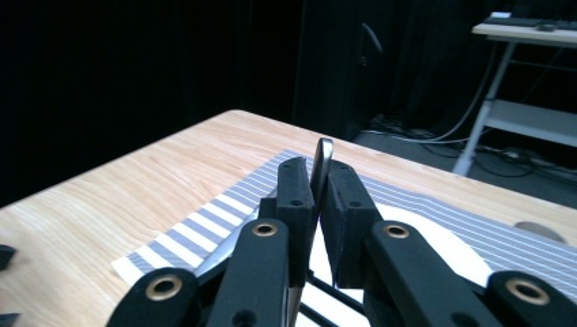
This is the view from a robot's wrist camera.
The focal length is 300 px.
**Find the depth of the point at column 568, row 209. Answer in m.**
Looks like 0.379 m.

**Find the depth of the point at column 105, row 59. Answer in m.**
Looks like 1.063 m.

**Find the depth of the point at column 334, row 117. Answer in m.**
Looks like 1.578 m.

**Find the depth of the point at column 434, row 82. Answer in m.**
Looks like 1.794 m.

**Find the depth of the point at column 132, row 158. Answer in m.**
Looks like 0.469 m.

**Find the depth of the point at column 124, row 260. Answer in m.**
Looks like 0.300 m.

**What distance is the point at column 93, row 164 from the camera at? Answer in m.**
The point at column 93, row 164 sits about 1.160 m away.

